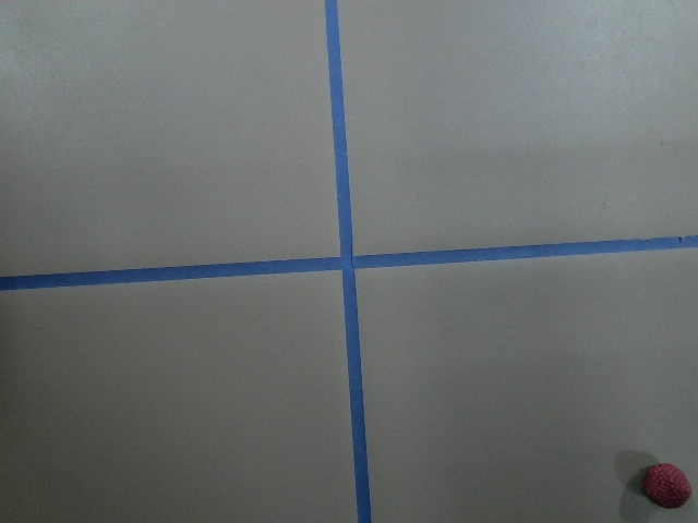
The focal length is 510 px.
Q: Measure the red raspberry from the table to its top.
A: 26 millimeters
